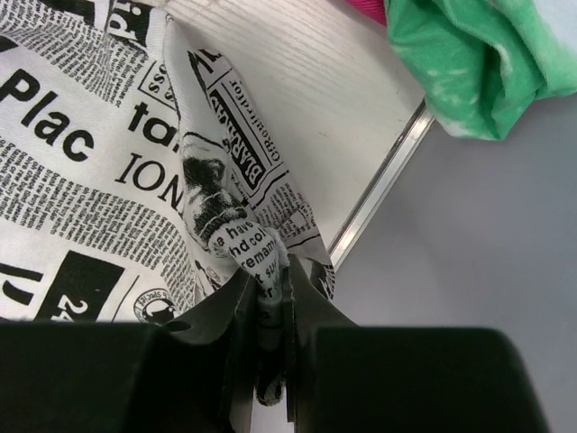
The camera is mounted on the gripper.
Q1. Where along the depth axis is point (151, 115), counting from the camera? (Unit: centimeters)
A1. 21.0 centimeters

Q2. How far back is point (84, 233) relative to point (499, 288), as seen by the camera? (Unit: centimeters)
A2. 2.8 centimeters

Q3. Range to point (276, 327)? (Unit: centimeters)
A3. 11.3 centimeters

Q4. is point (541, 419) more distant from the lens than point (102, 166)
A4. no

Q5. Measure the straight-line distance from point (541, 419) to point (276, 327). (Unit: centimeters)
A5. 9.0 centimeters

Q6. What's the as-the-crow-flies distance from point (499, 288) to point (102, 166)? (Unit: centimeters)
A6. 23.6 centimeters

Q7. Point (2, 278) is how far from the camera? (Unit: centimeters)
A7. 21.2 centimeters

